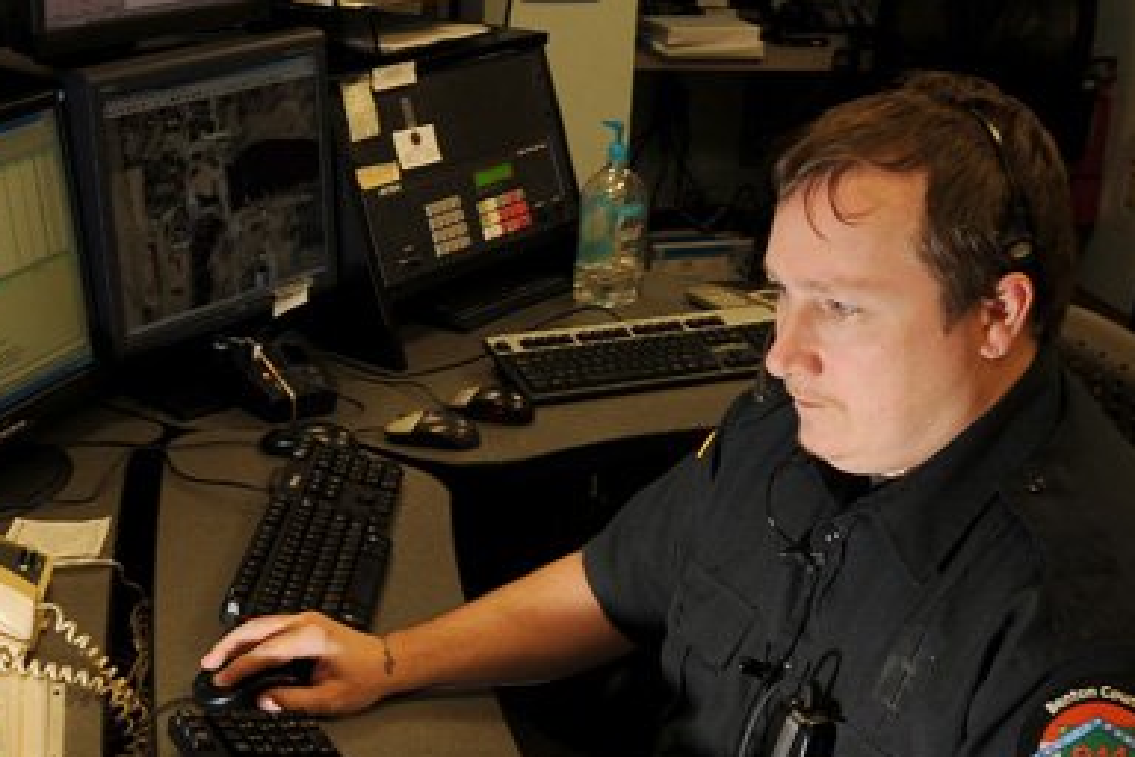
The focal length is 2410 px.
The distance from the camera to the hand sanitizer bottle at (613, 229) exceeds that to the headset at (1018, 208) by 124 centimeters.
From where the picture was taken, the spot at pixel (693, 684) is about 210 centimeters away.
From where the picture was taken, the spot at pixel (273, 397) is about 263 centimeters away.
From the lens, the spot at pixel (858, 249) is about 183 centimeters away.
